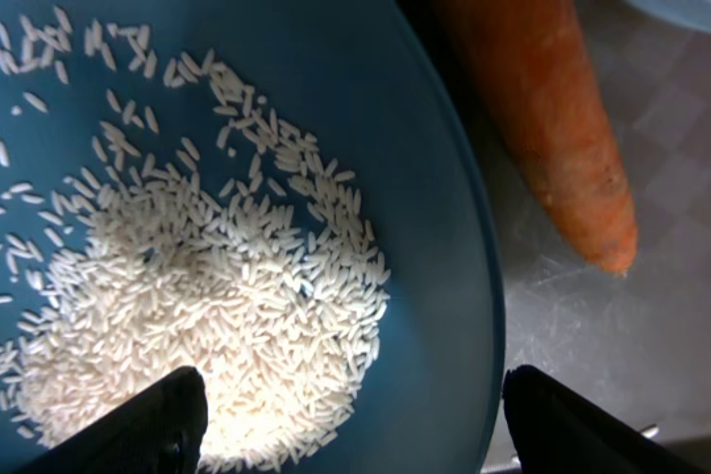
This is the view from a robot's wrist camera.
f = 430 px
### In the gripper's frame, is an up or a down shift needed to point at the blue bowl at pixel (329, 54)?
Up.

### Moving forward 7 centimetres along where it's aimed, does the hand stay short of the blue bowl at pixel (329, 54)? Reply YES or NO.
NO.

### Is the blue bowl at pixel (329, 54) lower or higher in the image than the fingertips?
Higher.

